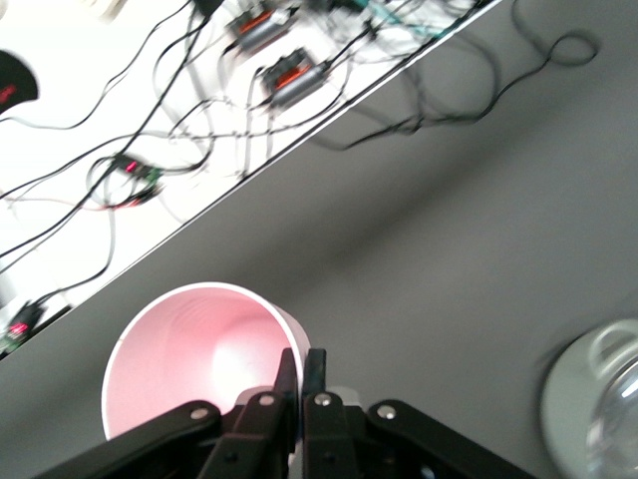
[request] How far does the cup at pixel [190, 348] lie from the point of view of this shot?
[reply] 18.6 cm
[request] distance the cup at pixel [190, 348] and point [199, 188]
[reply] 48.4 cm
[request] Give the depth of point [146, 87] relative to the camera.
[reply] 65.1 cm
[request] Point [384, 369] vs point [109, 457]: how much deeper into the scene is the first?
[reply] 47.4 cm
[request] How far away does point [618, 186] sit from the point where this was shot?
[reply] 55.5 cm
[request] point [199, 188] or point [249, 441] nearer to camera
[reply] point [249, 441]
[request] From where this photo was taken, how far away is point [387, 57]?
[reply] 61.0 cm
